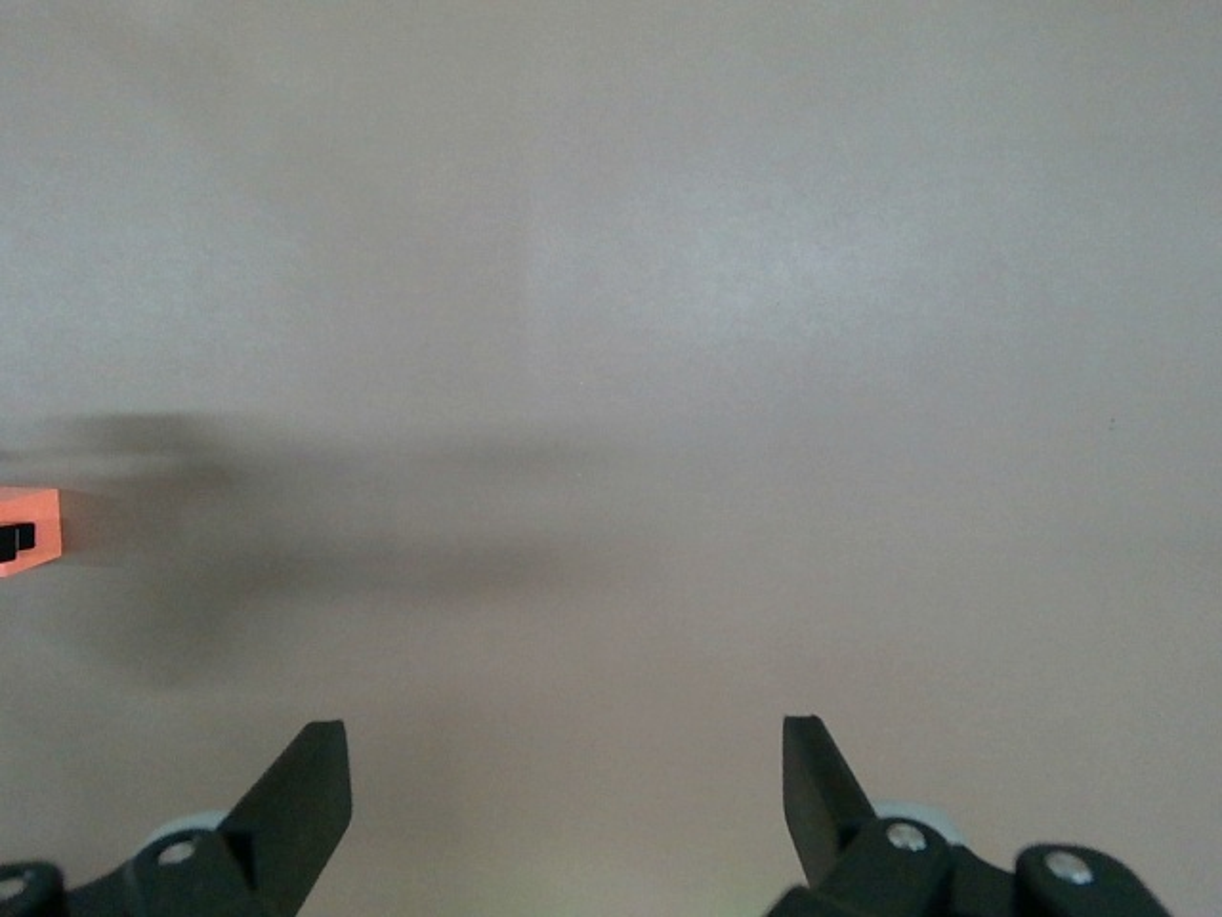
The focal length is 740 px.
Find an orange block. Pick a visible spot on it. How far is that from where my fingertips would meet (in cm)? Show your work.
Where the fingertips would meet: at (567, 730), depth ≈ 16.4 cm
Orange block: at (27, 507), depth ≈ 60.3 cm
Forward = object depth − fingertip depth = 60.3 − 16.4 = 43.9 cm
Right of the fingertips ≈ -47.4 cm
Down from the fingertips ≈ -2.2 cm
Distance = √(forward² + right² + down²) = √(43.9² + (-47.4)² + (-2.2)²) = 64.6 cm
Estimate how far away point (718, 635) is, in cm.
63.8
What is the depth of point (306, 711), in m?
0.66
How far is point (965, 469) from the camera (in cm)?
60.6
